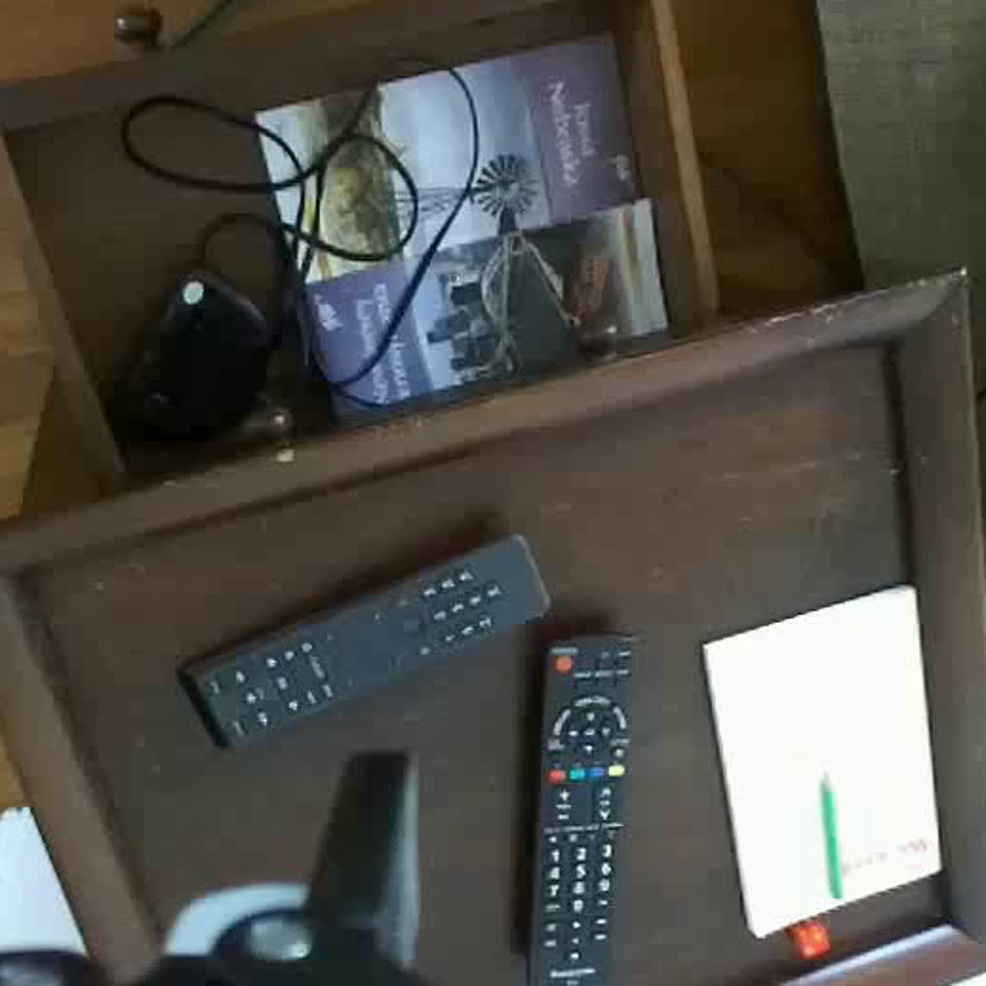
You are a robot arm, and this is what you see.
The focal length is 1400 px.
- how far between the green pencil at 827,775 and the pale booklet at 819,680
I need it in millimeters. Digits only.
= 59
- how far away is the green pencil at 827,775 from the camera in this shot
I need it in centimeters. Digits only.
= 79.5
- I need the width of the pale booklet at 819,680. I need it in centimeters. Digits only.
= 12.4
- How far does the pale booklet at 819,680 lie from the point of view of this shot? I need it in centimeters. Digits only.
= 77.4
